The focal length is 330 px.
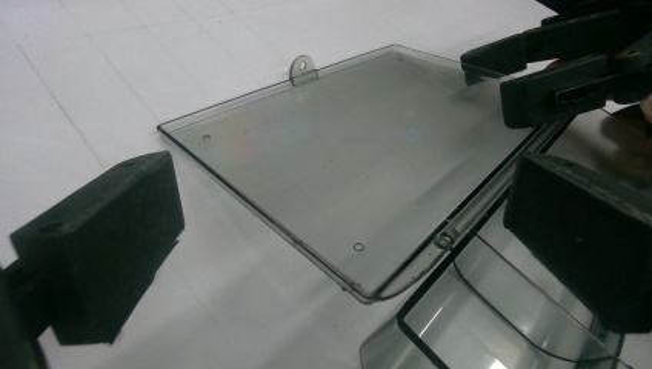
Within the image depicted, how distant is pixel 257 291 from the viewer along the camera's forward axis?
121mm

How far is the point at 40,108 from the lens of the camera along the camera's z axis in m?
0.146

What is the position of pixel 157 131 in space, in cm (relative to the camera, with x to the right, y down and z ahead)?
(-7.8, -2.5, 15.4)

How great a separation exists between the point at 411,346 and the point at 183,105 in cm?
15.1

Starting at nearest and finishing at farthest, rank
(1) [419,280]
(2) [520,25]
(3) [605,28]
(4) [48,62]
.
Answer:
1. (1) [419,280]
2. (4) [48,62]
3. (3) [605,28]
4. (2) [520,25]

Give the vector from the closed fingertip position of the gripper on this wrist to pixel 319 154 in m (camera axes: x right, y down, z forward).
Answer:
(-0.008, -0.011, 0.063)

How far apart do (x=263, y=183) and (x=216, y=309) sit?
2.28 inches

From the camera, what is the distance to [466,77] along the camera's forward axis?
0.772ft

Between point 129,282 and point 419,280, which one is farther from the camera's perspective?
point 419,280

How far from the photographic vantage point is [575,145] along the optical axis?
23.5 centimetres

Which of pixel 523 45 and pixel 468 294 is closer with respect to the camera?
pixel 468 294

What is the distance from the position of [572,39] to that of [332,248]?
0.190 metres

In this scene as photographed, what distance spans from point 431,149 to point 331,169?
0.215ft

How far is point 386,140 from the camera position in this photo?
19.0 cm

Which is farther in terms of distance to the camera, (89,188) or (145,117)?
(145,117)

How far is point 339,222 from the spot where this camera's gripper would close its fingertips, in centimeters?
4.6

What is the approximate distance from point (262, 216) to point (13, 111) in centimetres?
11.6

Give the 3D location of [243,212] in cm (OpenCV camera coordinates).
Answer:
(-3.5, 1.2, 14.0)

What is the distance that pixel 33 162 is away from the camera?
0.130 m

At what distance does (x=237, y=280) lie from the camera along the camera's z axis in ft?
0.401

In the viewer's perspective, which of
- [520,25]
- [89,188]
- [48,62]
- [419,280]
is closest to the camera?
[89,188]

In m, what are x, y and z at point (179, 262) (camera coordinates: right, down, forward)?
(-0.053, 0.028, 0.121)

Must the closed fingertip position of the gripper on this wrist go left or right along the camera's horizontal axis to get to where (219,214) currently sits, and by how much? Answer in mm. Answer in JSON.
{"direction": "left", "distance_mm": 49}

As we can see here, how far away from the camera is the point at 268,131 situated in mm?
172

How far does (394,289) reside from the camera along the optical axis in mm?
88

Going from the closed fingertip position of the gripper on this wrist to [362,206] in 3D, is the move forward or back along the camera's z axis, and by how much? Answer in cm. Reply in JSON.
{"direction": "forward", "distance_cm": 4.9}

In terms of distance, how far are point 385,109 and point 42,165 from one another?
172 millimetres
